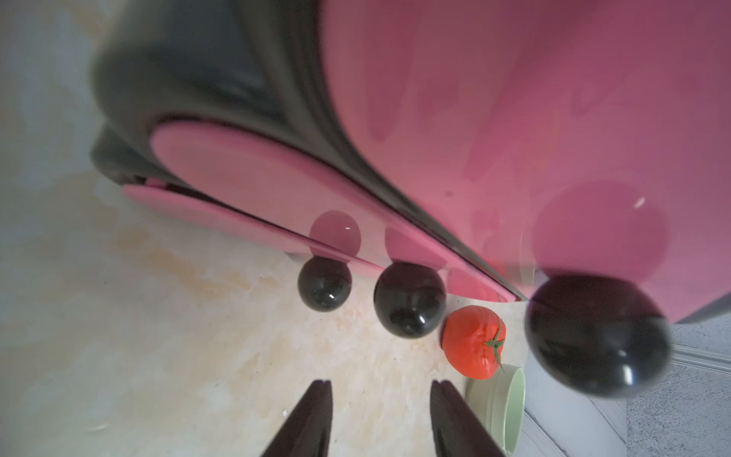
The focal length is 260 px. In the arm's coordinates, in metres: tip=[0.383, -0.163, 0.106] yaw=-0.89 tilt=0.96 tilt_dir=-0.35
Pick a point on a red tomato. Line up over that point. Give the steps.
Red tomato: pixel (473, 341)
Where the gripper would land: (254, 326)
Gap right in the picture ≈ 0.208 m
Gap up in the picture ≈ -0.059 m
Picture right, in the arm's axes = (cos(yaw), sin(yaw)) = (cos(-0.89), sin(-0.89)) = (0.629, -0.777)
Picture up, in the arm's axes = (-sin(yaw), cos(yaw)) = (0.777, 0.629)
Move = gap right × picture right + gap up × picture up = 0.208 × (0.629, -0.777) + (-0.059) × (0.777, 0.629) = (0.085, -0.199) m
Goal = tip + move = (0.383, -0.163) + (0.085, -0.199) = (0.468, -0.362) m
Length of the move = √(0.085² + (-0.199)²) = 0.216 m
Already lined up (within 0.02 m)? 0.216 ≥ 0.02, so no
